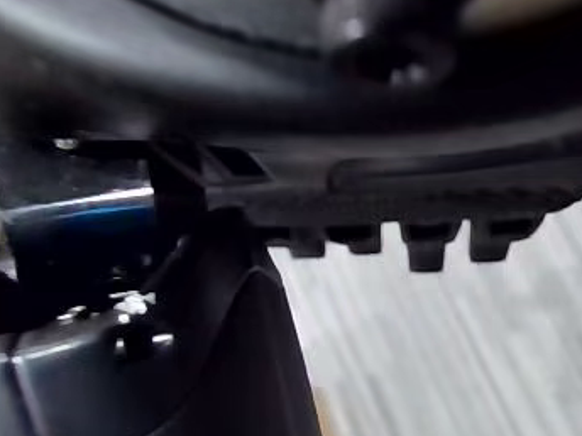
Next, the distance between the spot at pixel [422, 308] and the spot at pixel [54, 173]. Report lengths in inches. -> 35.6 in.
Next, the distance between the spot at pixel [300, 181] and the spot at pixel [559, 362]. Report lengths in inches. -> 31.3 in.
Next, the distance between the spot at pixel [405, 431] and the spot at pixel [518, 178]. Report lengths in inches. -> 40.8 in.
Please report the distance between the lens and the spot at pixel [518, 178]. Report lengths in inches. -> 2.7 in.
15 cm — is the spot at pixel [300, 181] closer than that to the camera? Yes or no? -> Yes.
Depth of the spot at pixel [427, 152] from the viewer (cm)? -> 6.3 cm.
